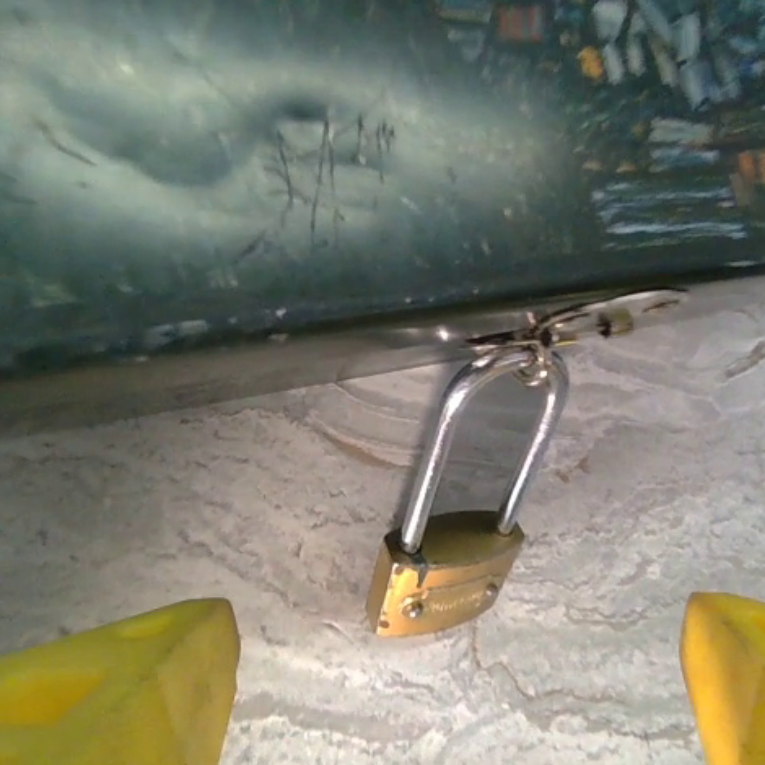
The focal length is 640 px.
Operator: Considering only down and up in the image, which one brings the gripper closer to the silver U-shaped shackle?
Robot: up
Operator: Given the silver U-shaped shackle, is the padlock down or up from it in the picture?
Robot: down
